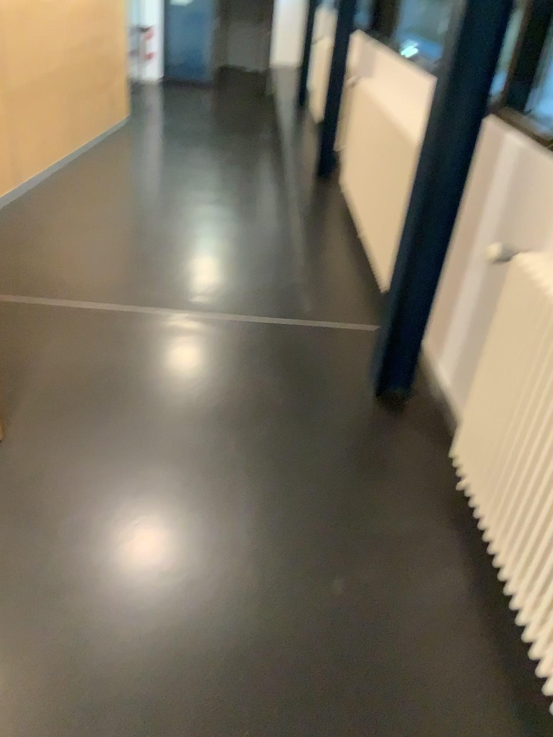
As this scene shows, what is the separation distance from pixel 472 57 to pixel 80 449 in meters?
1.83

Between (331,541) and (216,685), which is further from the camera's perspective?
(331,541)

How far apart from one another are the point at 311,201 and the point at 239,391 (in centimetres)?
270

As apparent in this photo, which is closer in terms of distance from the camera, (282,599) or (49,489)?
(282,599)

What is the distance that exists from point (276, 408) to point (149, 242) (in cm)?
196

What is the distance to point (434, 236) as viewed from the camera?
7.37 ft

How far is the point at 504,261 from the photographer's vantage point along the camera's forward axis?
1.87m

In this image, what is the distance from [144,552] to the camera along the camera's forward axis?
69.5 inches

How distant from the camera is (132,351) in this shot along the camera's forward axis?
2.68 meters

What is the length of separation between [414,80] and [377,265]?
0.99m

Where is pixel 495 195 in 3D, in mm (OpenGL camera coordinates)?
(735, 551, -2045)

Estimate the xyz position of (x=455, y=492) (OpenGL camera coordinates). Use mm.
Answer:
(609, -447, -2076)

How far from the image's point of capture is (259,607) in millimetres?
1649

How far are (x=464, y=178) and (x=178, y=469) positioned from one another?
4.84 ft

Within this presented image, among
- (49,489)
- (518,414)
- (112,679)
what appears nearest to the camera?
(112,679)

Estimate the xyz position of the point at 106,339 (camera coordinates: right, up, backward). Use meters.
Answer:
(-0.76, 0.09, -2.75)

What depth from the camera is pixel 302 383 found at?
103 inches

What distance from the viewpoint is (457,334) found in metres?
2.30

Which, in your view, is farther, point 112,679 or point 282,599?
point 282,599

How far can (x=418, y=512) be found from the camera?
2.01m

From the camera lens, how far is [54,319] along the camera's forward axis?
2863mm

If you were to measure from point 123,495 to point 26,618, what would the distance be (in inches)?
18.8

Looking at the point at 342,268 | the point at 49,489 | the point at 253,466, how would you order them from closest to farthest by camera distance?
the point at 49,489 < the point at 253,466 < the point at 342,268
